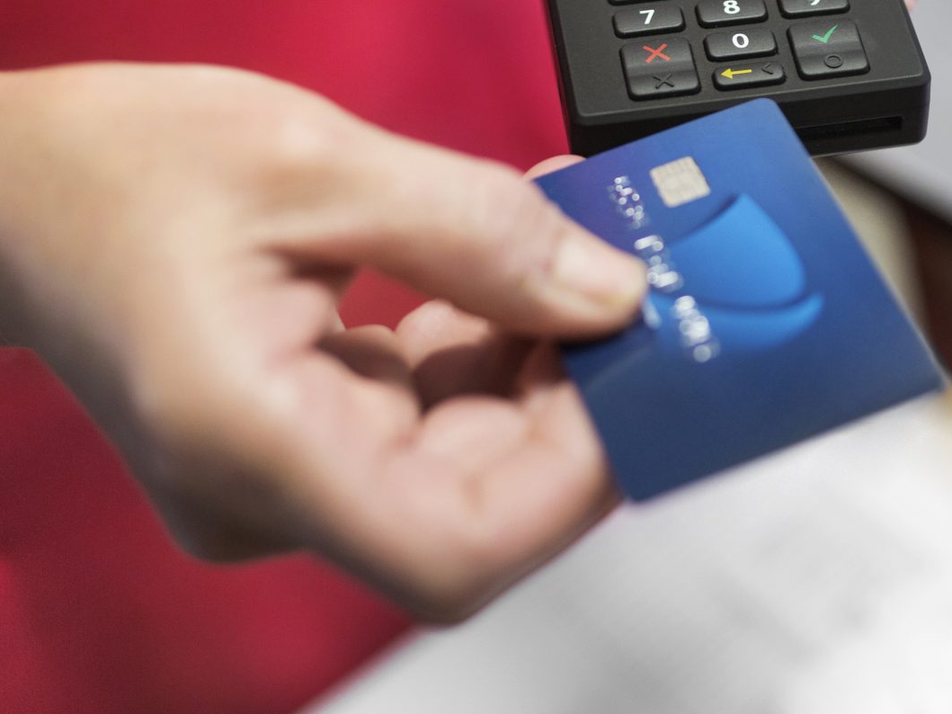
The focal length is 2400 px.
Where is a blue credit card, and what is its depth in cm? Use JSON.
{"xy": [731, 302], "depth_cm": 42.5}
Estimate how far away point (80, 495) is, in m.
0.624
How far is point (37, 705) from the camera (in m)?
0.639
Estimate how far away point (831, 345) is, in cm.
41.6
